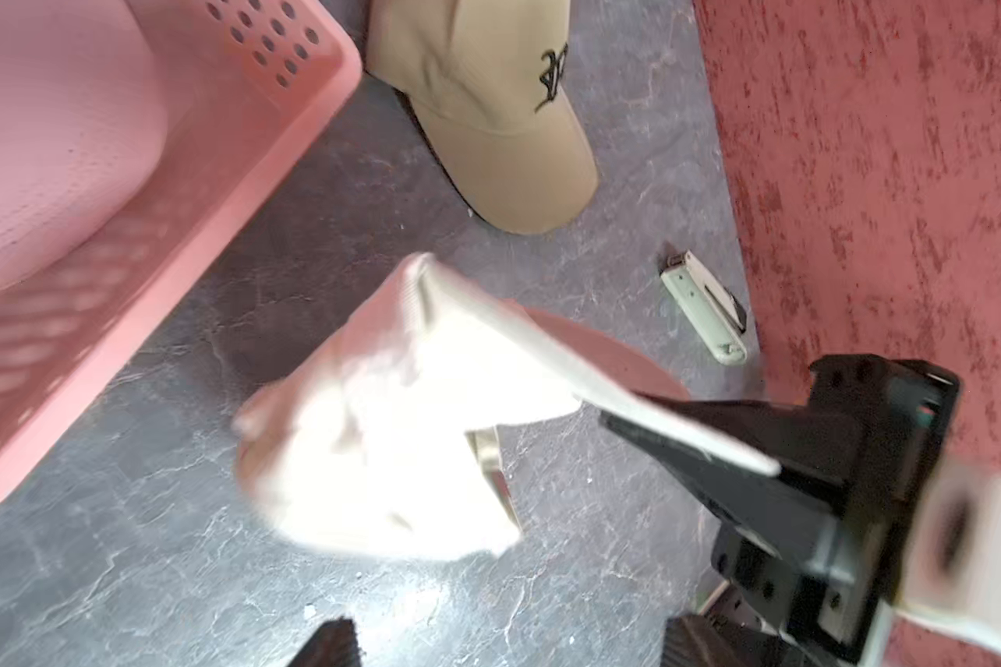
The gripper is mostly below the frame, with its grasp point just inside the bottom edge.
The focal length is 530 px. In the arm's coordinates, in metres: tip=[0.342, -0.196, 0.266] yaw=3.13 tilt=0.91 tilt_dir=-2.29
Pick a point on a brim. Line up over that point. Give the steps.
Brim: at (525, 177)
Where the gripper would land: (213, 509)
Offset right in the picture ≈ 0.202 m
Offset up in the picture ≈ 0.235 m
Picture right, in the arm's axes = (cos(yaw), sin(yaw)) = (cos(3.13), sin(3.13)) = (-1.000, 0.012)
Picture up, in the arm's axes = (-sin(yaw), cos(yaw)) = (-0.012, -1.000)
Move = offset right × picture right + offset up × picture up = 0.202 × (-1.000, 0.012) + 0.235 × (-0.012, -1.000) = (-0.205, -0.233) m
Target = tip + move = (0.342, -0.196) + (-0.205, -0.233) = (0.137, -0.429) m
Length of the move = √((-0.205)² + (-0.233)²) = 0.310 m
Lined up before moving (within 0.02 m)? 0.310 ≥ 0.02, so no
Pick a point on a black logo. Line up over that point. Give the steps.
Black logo: at (555, 60)
Where the gripper would land: (213, 509)
Offset right in the picture ≈ 0.185 m
Offset up in the picture ≈ 0.295 m
Picture right, in the arm's axes = (cos(yaw), sin(yaw)) = (cos(3.13), sin(3.13)) = (-1.000, 0.012)
Picture up, in the arm's axes = (-sin(yaw), cos(yaw)) = (-0.012, -1.000)
Move = offset right × picture right + offset up × picture up = 0.185 × (-1.000, 0.012) + 0.295 × (-0.012, -1.000) = (-0.189, -0.293) m
Target = tip + move = (0.342, -0.196) + (-0.189, -0.293) = (0.153, -0.489) m
Length of the move = √((-0.189)² + (-0.293)²) = 0.349 m
Lined up before moving (within 0.02 m)? 0.349 ≥ 0.02, so no
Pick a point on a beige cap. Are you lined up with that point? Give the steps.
Beige cap: at (467, 40)
Where the gripper would land: (213, 509)
Offset right in the picture ≈ 0.114 m
Offset up in the picture ≈ 0.282 m
Picture right, in the arm's axes = (cos(yaw), sin(yaw)) = (cos(3.13), sin(3.13)) = (-1.000, 0.012)
Picture up, in the arm's axes = (-sin(yaw), cos(yaw)) = (-0.012, -1.000)
Move = offset right × picture right + offset up × picture up = 0.114 × (-1.000, 0.012) + 0.282 × (-0.012, -1.000) = (-0.117, -0.281) m
Target = tip + move = (0.342, -0.196) + (-0.117, -0.281) = (0.225, -0.477) m
Length of the move = √((-0.117)² + (-0.281)²) = 0.304 m
Lined up (within 0.02 m)? 0.304 ≥ 0.02, so no
